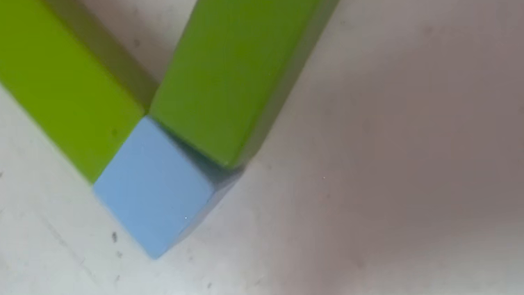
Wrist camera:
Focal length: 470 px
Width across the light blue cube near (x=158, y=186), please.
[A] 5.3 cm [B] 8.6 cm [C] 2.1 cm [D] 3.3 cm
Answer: D
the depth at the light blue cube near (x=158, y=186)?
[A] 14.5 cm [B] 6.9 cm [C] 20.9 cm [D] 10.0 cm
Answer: A
